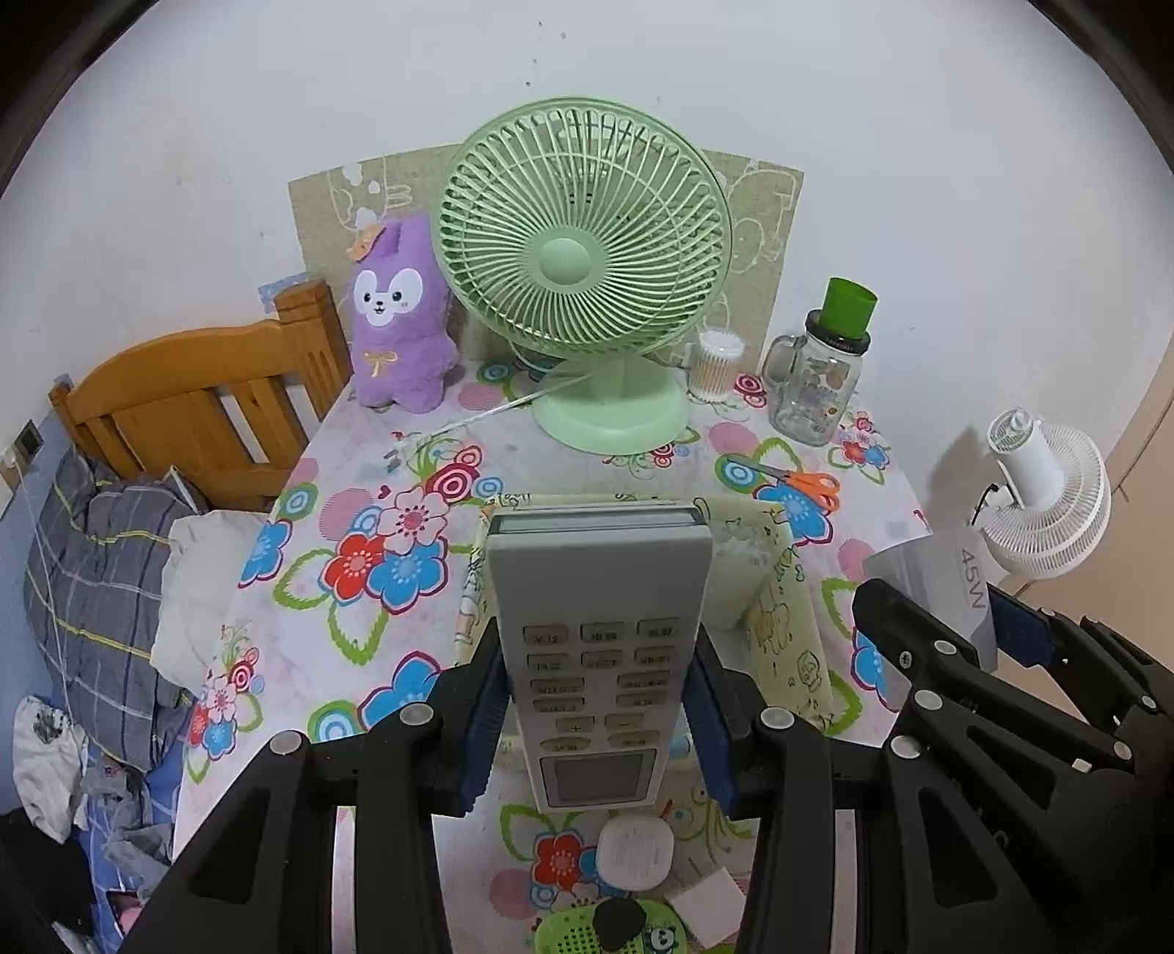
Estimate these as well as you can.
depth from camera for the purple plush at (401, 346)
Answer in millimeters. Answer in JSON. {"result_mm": 429}
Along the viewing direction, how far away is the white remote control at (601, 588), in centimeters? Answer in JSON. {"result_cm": 8.8}
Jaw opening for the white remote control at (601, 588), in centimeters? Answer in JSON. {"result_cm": 4.3}
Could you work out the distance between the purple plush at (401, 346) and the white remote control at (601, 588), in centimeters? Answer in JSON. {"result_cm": 44.2}
